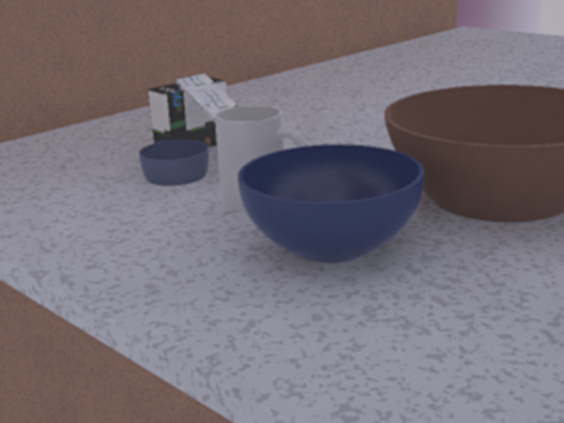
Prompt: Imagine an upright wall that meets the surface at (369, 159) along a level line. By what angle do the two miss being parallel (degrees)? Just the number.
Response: 6

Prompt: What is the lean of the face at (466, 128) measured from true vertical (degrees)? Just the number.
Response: 29

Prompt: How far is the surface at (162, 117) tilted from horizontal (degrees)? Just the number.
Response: 90

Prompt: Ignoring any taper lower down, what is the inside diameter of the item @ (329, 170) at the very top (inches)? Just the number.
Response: 6.5

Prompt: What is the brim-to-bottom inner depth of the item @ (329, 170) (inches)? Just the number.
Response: 2.8

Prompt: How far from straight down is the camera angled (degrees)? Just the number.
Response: 69

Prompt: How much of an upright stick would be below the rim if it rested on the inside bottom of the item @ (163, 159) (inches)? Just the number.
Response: 1.0

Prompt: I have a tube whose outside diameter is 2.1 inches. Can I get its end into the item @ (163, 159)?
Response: Yes.

